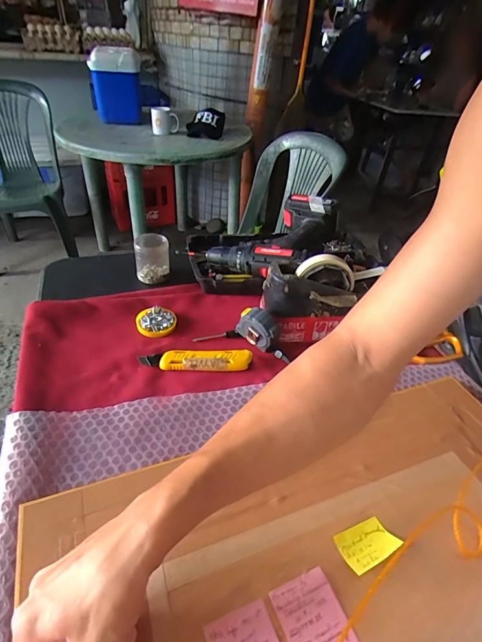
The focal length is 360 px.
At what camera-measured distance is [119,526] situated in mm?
234

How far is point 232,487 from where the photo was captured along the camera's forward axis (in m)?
0.264

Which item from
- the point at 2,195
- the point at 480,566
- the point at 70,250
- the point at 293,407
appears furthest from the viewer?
the point at 70,250

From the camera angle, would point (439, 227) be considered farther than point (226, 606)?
No

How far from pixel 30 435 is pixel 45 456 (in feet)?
0.105

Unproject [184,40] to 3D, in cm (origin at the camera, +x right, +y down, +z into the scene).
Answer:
(-30.5, -151.5, 196.3)

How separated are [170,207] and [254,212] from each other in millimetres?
1031

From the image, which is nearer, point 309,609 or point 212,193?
point 309,609

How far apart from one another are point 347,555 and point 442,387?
0.278m

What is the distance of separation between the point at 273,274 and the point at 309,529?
0.326m

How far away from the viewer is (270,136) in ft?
6.804

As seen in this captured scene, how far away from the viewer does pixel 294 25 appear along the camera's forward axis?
1.826 m

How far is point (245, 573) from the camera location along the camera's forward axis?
12.07 inches

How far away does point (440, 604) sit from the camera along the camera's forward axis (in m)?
0.300

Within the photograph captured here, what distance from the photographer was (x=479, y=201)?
22.6cm

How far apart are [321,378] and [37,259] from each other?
2234mm

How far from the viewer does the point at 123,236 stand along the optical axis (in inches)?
97.59

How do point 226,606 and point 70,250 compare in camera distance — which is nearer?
point 226,606

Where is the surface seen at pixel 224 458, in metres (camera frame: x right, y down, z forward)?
(-0.012, 0.099, 0.261)

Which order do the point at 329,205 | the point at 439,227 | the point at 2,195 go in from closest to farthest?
the point at 439,227 → the point at 329,205 → the point at 2,195

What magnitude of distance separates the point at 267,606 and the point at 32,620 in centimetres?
17.0

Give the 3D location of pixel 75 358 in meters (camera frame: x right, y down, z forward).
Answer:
(-0.231, 0.052, 0.507)

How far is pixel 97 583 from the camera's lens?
0.703ft
